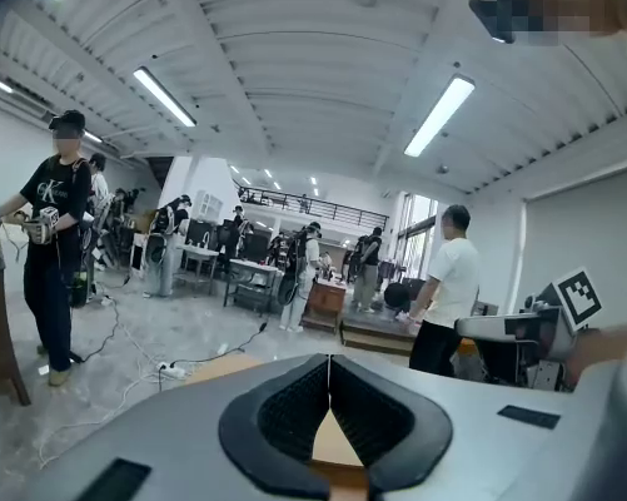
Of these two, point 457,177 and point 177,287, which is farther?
point 177,287

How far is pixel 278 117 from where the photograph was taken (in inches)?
96.77

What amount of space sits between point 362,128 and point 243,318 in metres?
3.236

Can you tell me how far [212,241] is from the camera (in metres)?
3.663

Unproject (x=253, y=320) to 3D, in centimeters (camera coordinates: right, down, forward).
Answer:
(-93.4, 105.6, 274.4)

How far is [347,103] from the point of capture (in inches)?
75.16

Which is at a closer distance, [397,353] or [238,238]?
[397,353]

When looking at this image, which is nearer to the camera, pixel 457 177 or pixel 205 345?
pixel 205 345

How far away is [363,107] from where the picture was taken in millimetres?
1891

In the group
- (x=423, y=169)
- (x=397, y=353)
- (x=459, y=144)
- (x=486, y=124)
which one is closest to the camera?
(x=486, y=124)

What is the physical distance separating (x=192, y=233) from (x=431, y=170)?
15.213 ft

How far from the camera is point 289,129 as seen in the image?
2720 mm

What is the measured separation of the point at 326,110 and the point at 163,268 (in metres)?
3.301

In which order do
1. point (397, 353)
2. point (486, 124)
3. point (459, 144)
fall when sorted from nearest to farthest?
point (486, 124) < point (459, 144) < point (397, 353)

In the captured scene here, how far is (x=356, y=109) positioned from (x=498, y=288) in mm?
3173

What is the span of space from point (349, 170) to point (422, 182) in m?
1.370

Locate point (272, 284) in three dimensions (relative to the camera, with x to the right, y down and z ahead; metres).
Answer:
(-0.722, 0.594, 3.226)

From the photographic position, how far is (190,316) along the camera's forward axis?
2278mm

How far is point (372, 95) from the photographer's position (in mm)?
1679

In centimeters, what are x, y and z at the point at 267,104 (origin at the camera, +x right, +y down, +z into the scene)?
(-66.7, -198.7, 221.1)

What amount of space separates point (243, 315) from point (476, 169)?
14.136ft

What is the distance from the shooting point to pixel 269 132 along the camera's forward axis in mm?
2878

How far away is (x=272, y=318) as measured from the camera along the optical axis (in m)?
2.959
